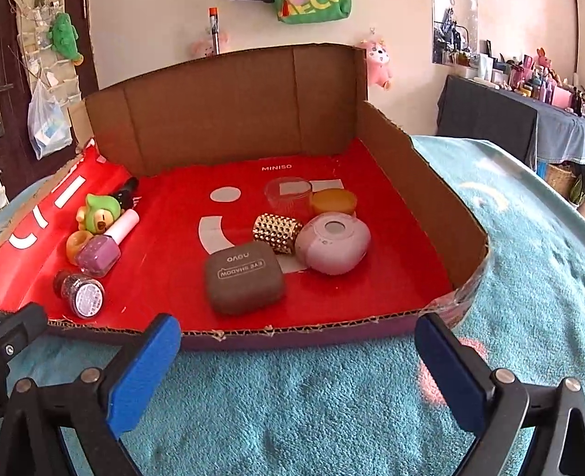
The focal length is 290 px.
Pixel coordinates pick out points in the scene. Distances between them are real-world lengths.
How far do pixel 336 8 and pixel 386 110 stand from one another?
23.19 inches

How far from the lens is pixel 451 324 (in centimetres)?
13.7

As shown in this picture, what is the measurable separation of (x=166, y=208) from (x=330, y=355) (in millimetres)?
214

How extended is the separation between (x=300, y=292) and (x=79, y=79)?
1.475 m

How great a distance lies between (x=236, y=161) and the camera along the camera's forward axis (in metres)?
0.342

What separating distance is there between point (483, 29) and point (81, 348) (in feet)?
6.180

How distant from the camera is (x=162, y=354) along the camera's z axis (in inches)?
3.55

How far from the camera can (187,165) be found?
0.342 meters

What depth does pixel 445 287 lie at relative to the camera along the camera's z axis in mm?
141

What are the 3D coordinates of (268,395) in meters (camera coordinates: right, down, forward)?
(-0.012, 0.081, 0.130)

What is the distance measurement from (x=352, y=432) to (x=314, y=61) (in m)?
0.326

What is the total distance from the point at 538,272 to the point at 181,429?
10.69 inches

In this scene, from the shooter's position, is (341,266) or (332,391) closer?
(332,391)

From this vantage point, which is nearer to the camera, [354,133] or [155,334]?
[155,334]

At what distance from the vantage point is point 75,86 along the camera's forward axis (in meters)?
0.862

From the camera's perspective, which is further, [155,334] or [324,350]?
[324,350]

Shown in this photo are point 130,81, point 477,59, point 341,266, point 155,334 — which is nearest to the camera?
point 155,334

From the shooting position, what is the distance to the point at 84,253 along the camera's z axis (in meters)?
0.192

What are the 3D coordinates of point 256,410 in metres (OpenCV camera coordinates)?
(-0.018, 0.086, 0.123)

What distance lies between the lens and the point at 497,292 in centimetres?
16.1

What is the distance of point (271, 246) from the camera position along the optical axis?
0.201 metres

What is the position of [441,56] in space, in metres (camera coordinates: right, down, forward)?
(0.769, -0.936, 1.101)

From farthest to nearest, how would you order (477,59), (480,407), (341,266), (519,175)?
(477,59), (519,175), (341,266), (480,407)
